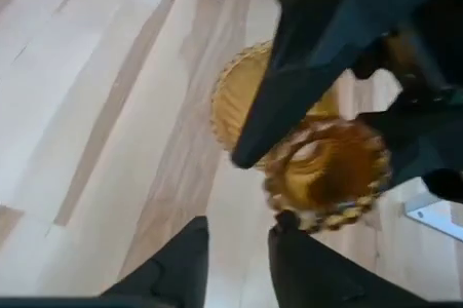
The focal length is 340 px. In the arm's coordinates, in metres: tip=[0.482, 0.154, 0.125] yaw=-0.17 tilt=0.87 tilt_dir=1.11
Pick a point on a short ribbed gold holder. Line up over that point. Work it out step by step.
Short ribbed gold holder: pixel (324, 167)
Where the gripper would land: (157, 287)
Gap right in the picture ≈ 0.017 m
Gap up in the picture ≈ 0.014 m
Picture right, in the arm's axes = (cos(yaw), sin(yaw)) = (cos(-0.17), sin(-0.17)) = (0.986, -0.169)
Picture up, in the arm's axes = (-sin(yaw), cos(yaw)) = (0.169, 0.986)
Move = gap right × picture right + gap up × picture up = 0.017 × (0.986, -0.169) + 0.014 × (0.169, 0.986) = (0.019, 0.011) m
Target = tip + move = (0.482, 0.154) + (0.019, 0.011) = (0.501, 0.165) m
Length of the move = √(0.019² + 0.011²) = 0.022 m
Already lined up (within 0.02 m)? 0.022 ≥ 0.02, so no
